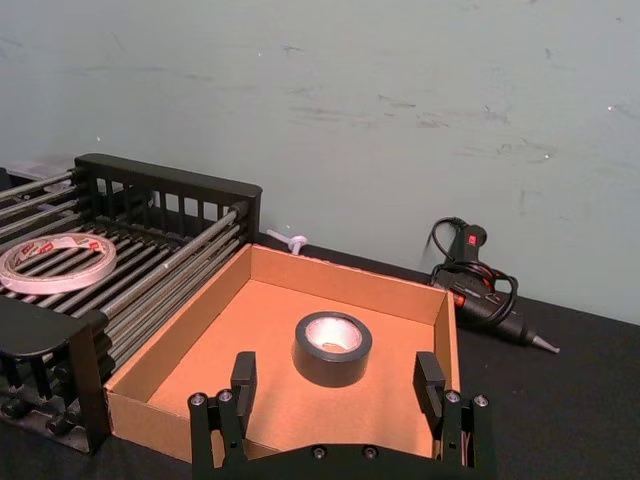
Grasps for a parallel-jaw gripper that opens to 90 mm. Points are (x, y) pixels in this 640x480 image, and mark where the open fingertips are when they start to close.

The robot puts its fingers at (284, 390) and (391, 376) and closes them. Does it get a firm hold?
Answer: No

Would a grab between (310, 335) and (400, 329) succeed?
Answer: No

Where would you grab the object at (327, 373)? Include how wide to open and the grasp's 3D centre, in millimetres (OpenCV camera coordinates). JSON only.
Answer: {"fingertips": [[280, 346], [381, 363]], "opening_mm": 81, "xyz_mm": [6, 87, 311]}

